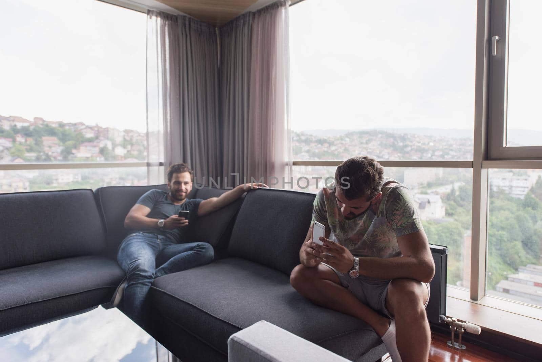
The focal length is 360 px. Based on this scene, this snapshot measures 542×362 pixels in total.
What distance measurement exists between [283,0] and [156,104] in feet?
4.86

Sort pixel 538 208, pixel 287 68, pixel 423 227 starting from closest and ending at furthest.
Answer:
pixel 538 208
pixel 423 227
pixel 287 68

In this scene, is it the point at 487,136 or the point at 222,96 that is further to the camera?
the point at 222,96

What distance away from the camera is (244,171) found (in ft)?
11.6

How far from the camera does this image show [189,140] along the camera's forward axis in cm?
362

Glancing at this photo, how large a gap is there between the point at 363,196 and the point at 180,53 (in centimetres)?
275

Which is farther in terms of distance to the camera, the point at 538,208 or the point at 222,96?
the point at 222,96

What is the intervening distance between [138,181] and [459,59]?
9.45 feet

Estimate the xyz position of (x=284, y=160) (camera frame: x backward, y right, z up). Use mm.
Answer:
(-3230, 117, 187)

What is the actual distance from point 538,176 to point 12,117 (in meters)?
3.66

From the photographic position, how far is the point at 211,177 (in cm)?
381

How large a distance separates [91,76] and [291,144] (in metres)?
1.89

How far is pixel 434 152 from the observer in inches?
98.1

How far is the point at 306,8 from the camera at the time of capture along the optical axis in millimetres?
3225

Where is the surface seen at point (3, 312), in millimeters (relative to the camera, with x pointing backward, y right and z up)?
(-1578, -1175, -576)

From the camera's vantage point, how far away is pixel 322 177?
3139mm

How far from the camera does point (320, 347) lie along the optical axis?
788 mm

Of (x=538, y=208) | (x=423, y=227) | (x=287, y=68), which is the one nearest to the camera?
(x=538, y=208)

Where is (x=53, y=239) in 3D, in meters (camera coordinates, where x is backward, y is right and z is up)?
(-2.18, -1.32, -0.35)

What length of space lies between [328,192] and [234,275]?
67 centimetres

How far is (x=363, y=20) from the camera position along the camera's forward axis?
9.38 feet

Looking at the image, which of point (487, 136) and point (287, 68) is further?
point (287, 68)

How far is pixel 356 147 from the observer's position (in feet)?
9.58
